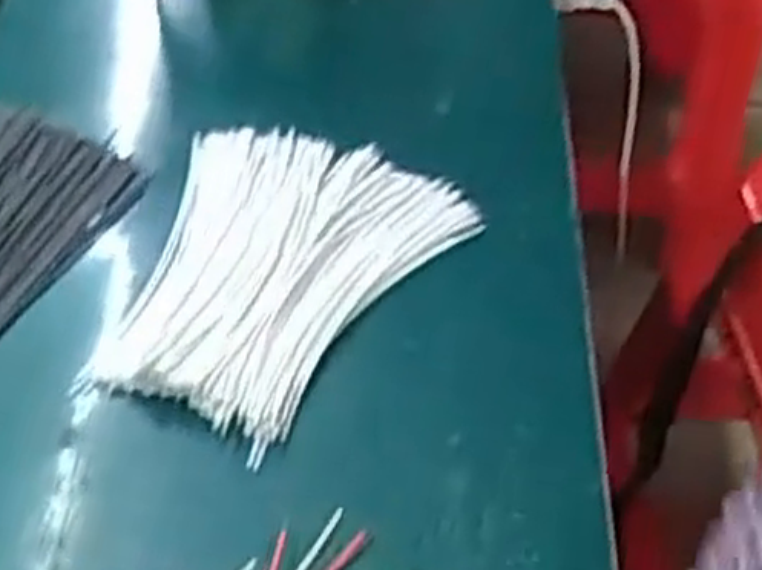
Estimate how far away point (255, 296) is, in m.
0.473
